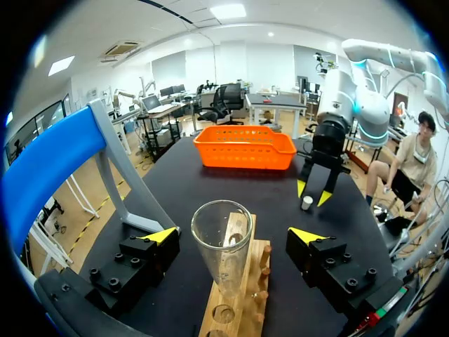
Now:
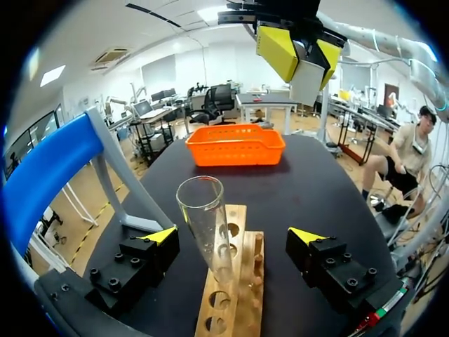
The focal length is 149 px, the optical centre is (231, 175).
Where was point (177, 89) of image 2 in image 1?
[186, 85]
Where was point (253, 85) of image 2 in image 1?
[263, 86]
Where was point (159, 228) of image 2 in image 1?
[160, 228]
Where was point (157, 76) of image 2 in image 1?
[167, 72]
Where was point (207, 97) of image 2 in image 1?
[216, 96]
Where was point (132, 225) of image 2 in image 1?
[133, 224]
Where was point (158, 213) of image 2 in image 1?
[160, 212]
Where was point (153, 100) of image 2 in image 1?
[162, 95]
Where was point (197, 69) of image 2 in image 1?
[207, 67]
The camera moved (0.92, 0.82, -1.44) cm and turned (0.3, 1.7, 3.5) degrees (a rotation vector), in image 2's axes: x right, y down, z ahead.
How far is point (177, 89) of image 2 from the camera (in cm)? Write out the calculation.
In image 1: (186, 85)
Lens distortion: too large to triangulate
Depth by eye ≈ 461.1 cm
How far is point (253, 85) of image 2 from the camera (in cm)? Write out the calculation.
In image 1: (263, 86)
Lens distortion: too large to triangulate
Depth by eye ≈ 426.8 cm
